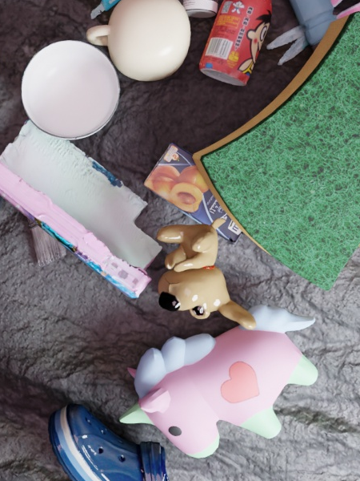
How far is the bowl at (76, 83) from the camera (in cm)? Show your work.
Opposite edges: (70, 40), (70, 139)
Real span ≈ 11.6 cm
Span in the image = 139 − 40 = 99 px
Focal length ≈ 730 px
Distance = focal length × real span ÷ span in the image = 730 × 11.6 ÷ 99 = 85.5 cm
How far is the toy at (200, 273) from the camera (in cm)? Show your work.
Opposite edges: (202, 224), (202, 319)
Real span ≈ 10.6 cm
Span in the image = 319 − 224 = 95 px
Distance = focal length × real span ÷ span in the image = 730 × 10.6 ÷ 95 = 81.5 cm
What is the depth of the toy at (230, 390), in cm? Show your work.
Opposite edges: (120, 422), (302, 354)
Real span ≈ 22.2 cm
Span in the image = √((302 − 120)² + (422 − 354)²) = 194 px
Distance = focal length × real span ÷ span in the image = 730 × 22.2 ÷ 194 = 83.5 cm
